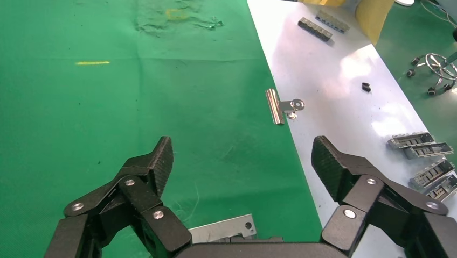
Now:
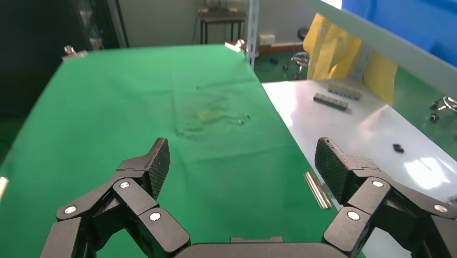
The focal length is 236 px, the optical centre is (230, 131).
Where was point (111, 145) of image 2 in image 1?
[55, 26]
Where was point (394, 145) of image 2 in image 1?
[364, 83]
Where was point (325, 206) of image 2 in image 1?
[278, 121]
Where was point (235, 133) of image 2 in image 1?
[203, 37]
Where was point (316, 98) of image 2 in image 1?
[300, 23]
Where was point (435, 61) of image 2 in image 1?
out of view
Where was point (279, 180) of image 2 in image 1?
[239, 92]
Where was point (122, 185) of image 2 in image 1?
on the gripper
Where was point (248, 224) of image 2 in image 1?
[198, 128]
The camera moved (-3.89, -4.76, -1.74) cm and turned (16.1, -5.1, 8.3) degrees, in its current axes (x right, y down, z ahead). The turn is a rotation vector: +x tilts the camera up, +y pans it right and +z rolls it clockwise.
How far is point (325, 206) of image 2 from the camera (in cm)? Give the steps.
Match in image 1: (278, 121)
Lens distortion: small
With the camera's turn undone = (278, 121) rotated by (-16.1, 5.1, -8.3) degrees = (305, 180)
Disparity in y = 180 - 206 = -26 px
Pixels from centre = 180 - 131 = 49 px
Depth = (focal length × move down - pixels from centre × move ahead) / disparity = (236 × (-4.76) - 49 × (-1.74)) / (-26) = (-1123.36 - (-85.26)) / (-26) = -1038.1 / (-26) = 39.9 cm
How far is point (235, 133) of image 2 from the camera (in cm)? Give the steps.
Match in image 1: (203, 37)
Lens distortion: small
With the camera's turn undone = (203, 37) rotated by (-16.1, 5.1, -8.3) degrees = (218, 111)
Disparity in y = 111 - 133 = -22 px
Pixels from centre = 111 - 131 = -20 px
Depth = (focal length × move down - pixels from centre × move ahead) / disparity = (236 × (-4.76) - (-20) × (-1.74)) / (-22) = (-1123.36 - 34.8) / (-22) = -1158.16 / (-22) = 52.6 cm
